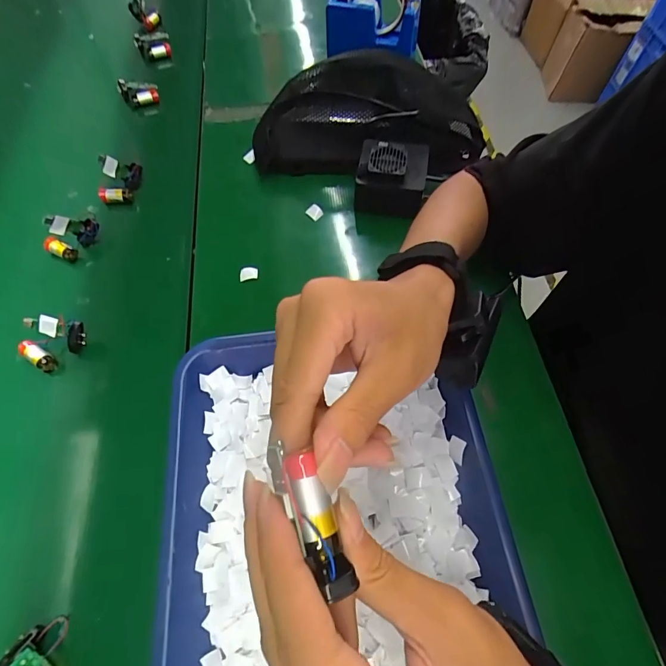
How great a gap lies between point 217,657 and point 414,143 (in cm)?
51.3

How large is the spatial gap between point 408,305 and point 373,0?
0.60 metres

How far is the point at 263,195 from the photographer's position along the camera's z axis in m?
0.51

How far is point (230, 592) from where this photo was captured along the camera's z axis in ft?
0.95

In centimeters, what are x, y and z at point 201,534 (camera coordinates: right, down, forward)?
(-10.2, 15.6, 30.6)

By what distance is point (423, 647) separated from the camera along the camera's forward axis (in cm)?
13.7

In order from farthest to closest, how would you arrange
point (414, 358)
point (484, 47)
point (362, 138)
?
point (484, 47)
point (362, 138)
point (414, 358)

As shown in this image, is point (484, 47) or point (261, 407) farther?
point (484, 47)

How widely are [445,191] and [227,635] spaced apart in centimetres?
40.0

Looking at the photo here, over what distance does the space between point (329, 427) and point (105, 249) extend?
17.85 inches

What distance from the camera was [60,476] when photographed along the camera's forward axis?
0.38m

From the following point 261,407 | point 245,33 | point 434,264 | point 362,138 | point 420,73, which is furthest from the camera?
point 245,33

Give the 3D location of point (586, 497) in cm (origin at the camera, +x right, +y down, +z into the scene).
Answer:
(21.8, 14.1, 33.8)

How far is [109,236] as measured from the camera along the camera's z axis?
18.97 inches

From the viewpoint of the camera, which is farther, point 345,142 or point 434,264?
point 345,142

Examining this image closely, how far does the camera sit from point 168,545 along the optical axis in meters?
0.29

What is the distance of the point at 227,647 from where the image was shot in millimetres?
279

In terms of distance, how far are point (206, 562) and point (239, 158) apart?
46.8 centimetres

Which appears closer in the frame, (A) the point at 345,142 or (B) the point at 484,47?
(A) the point at 345,142

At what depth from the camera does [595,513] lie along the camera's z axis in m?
0.33

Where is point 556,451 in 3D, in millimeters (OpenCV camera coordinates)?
(203, 108, 357)

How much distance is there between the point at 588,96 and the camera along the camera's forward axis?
1.73 metres

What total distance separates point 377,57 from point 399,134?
0.397 ft
